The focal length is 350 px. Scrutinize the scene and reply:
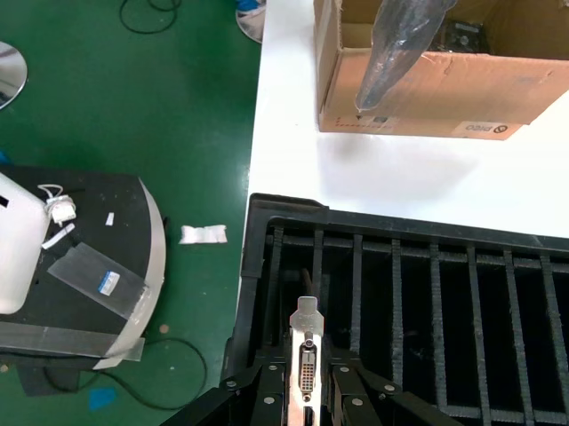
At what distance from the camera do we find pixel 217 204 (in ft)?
4.08

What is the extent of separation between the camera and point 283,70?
58.0 centimetres

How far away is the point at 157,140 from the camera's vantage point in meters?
1.31

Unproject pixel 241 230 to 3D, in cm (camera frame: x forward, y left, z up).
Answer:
(121.9, 15.7, -5.3)

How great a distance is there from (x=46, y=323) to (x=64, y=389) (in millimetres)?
335

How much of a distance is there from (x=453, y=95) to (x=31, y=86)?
60.48 inches

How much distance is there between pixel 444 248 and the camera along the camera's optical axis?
1.160 ft

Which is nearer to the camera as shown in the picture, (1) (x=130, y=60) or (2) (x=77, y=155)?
(2) (x=77, y=155)

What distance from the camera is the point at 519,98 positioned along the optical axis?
18.08 inches

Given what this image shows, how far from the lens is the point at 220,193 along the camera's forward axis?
1.26m

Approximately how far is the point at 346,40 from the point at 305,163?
0.26m

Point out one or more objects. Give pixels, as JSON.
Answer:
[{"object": "graphics card", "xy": [303, 354]}]

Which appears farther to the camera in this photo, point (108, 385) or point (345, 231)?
point (108, 385)

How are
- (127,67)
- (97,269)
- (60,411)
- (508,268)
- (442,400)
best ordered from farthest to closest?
(127,67), (60,411), (97,269), (508,268), (442,400)

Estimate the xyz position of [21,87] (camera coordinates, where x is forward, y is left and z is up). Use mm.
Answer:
(1328, 1020, 493)

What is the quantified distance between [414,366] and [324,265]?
0.423ft

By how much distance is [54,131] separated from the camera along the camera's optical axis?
1281mm

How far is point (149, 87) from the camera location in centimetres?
138.2
